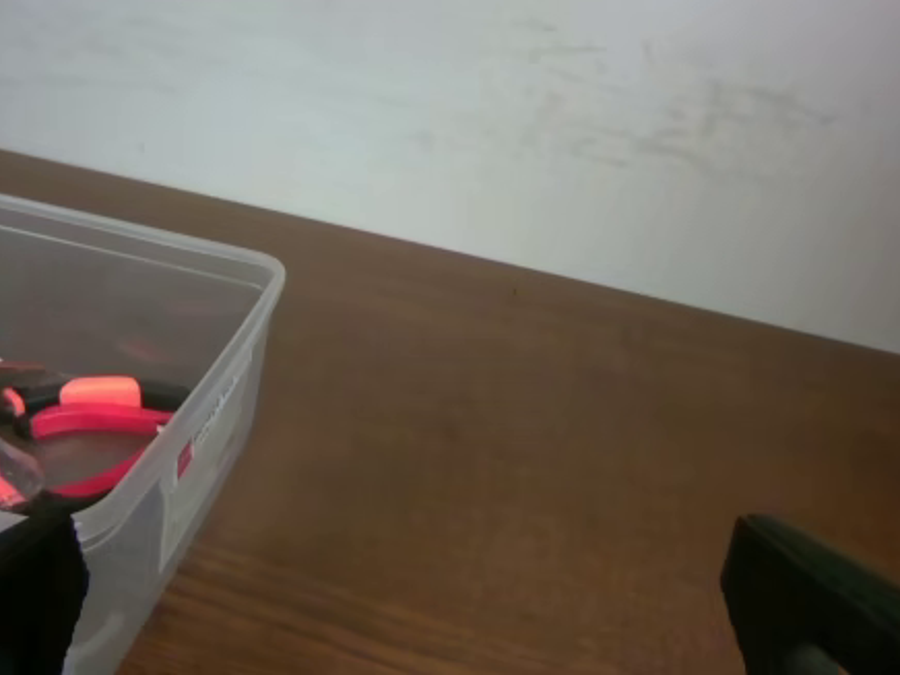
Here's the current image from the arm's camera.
(1) right of the claw: the pliers at pixel x=87, y=418?
A) No
B) Yes
Solution: A
(2) What is the remaining forward travel for the fingers to reach the pliers at pixel x=87, y=418?
A) 22 inches
B) 36 inches
C) 13 inches
D) 8 inches
Solution: D
